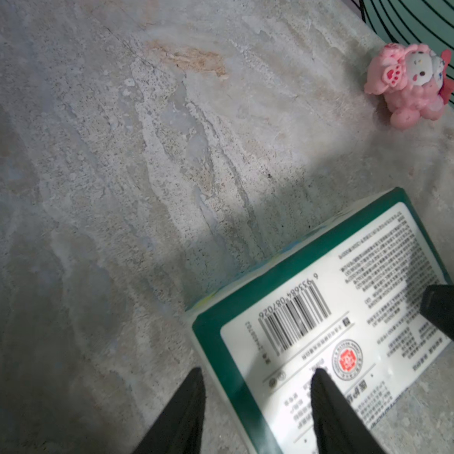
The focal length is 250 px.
(1) How much must you move, and which ways, to put your fingers on the small pink toy (meters)? Use a full sentence.
Solution: The TCP reaches the small pink toy after a tool-frame translation of 0.118 meters to the right, 0.103 meters up and 0.169 meters forward.
